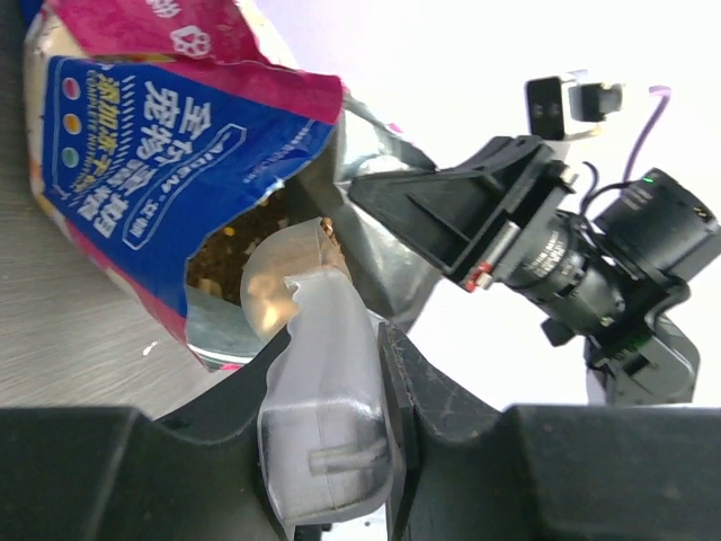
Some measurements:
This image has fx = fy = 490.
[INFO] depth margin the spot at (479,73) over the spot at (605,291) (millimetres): 426
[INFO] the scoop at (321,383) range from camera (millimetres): 93
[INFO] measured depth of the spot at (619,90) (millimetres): 309
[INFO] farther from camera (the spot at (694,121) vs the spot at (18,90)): spot at (694,121)
